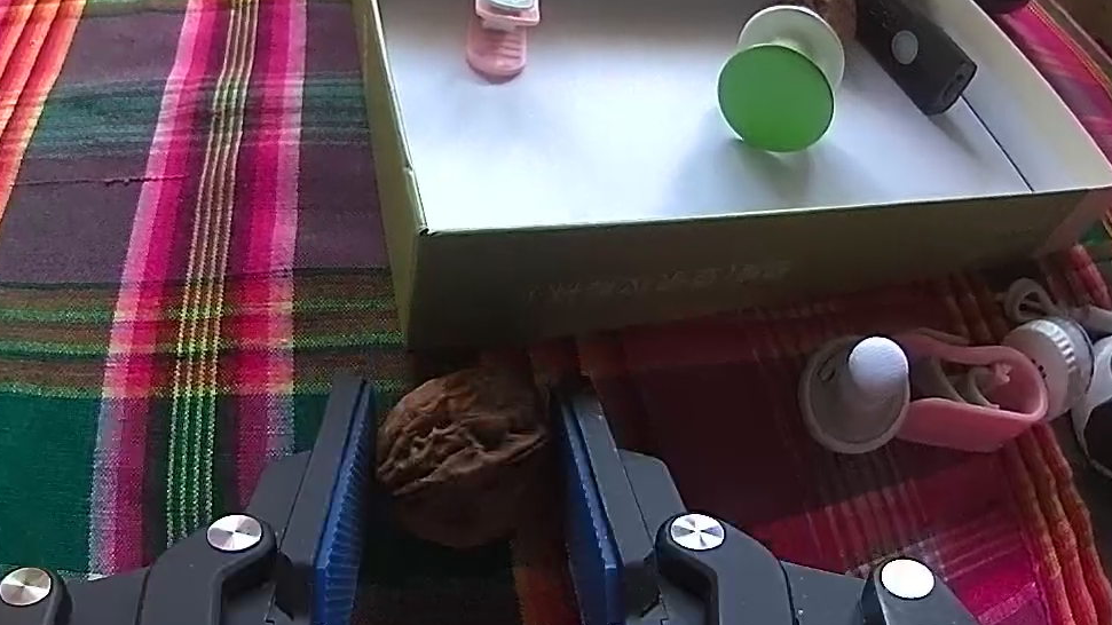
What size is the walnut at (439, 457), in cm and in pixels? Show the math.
Actual size ≈ 2.6 cm
Endpoints: (377, 457), (542, 457)
Size in the image = 542 − 377 = 165 px
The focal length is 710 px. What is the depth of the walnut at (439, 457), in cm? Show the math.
Depth = focal length × actual size / size in the image = 710 × 2.6 / 165 = 11.2 cm
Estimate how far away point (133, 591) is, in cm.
6.9
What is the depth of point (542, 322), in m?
0.134
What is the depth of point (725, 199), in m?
0.174
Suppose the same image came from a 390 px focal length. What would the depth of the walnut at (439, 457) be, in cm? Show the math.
Depth = focal length × actual size / size in the image = 390 × 2.6 / 165 = 6.1 cm
